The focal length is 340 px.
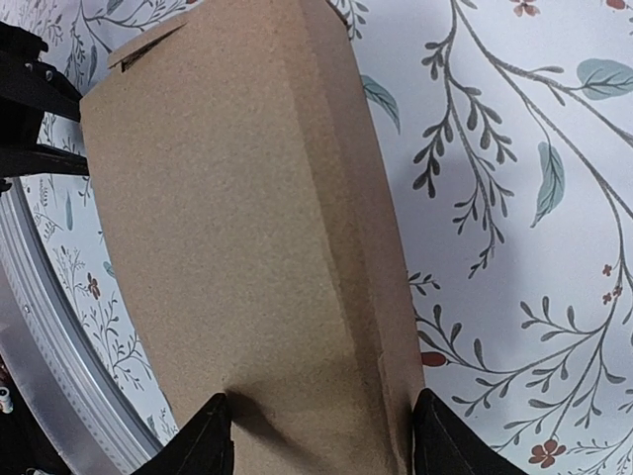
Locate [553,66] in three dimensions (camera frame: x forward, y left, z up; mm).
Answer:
(83, -77, 56)

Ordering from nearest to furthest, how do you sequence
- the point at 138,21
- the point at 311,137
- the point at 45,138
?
the point at 311,137 < the point at 138,21 < the point at 45,138

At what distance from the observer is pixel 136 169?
89mm

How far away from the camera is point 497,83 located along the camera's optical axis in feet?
0.301

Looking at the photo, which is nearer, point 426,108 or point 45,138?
point 426,108

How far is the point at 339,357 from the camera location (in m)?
0.073

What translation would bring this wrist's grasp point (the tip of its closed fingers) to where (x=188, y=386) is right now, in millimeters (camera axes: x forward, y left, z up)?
(8, 45, 2)

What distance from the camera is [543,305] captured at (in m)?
0.100

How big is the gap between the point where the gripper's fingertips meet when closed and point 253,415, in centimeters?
2.1

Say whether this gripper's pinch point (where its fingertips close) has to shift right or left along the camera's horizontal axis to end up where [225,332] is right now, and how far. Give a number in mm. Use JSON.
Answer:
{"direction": "left", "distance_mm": 26}

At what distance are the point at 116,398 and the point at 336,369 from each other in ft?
0.931

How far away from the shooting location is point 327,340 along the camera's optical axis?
2.88 inches

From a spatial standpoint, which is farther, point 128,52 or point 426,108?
point 426,108

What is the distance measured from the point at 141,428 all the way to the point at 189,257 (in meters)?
0.268

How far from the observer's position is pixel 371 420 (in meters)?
0.073

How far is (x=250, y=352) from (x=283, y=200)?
42 mm

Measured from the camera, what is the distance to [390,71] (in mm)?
105

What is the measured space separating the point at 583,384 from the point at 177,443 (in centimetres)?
14.3

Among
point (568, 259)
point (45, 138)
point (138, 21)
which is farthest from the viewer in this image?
point (45, 138)

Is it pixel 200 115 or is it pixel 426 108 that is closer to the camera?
pixel 200 115

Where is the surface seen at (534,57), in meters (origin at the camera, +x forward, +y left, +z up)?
(0.085, -0.071, 0.058)

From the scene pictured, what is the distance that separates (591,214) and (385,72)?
0.086m

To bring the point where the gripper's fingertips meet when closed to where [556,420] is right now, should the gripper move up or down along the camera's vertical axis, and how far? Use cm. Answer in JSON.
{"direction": "down", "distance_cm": 2.5}

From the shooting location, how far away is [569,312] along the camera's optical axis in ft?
0.316

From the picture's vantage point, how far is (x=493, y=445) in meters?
0.116

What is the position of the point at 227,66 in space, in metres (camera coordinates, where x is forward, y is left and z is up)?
(0.069, 0.021, 0.039)

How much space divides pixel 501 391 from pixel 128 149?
159mm
